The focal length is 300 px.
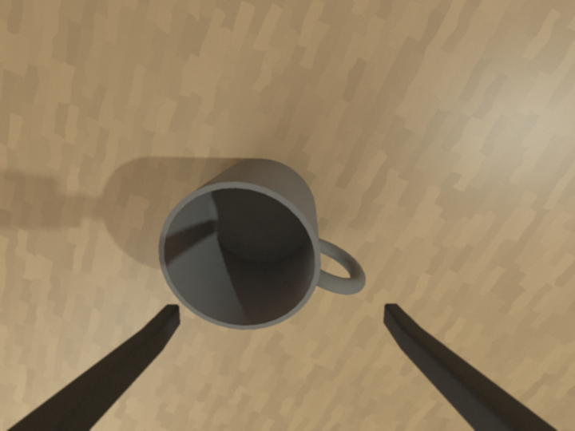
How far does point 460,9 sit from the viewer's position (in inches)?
7.44

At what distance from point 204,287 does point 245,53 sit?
0.518 feet

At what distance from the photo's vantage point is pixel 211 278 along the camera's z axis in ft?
0.666

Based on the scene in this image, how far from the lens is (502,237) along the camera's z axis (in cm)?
23.4

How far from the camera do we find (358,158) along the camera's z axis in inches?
8.73

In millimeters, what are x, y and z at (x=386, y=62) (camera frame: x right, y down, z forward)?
(66, -102, 201)

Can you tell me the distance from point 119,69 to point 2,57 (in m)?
0.085

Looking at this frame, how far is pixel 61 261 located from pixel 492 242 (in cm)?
36.2

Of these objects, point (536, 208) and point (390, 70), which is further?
point (536, 208)

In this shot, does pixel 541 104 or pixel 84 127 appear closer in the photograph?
pixel 541 104

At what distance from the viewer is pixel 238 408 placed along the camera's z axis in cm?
30.8

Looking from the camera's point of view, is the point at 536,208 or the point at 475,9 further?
the point at 536,208

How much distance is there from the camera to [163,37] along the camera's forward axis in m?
0.204

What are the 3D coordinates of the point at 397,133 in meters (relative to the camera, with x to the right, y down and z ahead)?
(0.078, -0.058, 0.215)

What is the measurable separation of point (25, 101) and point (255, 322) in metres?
0.234

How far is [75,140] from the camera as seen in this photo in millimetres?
230

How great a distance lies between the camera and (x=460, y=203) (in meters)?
0.228
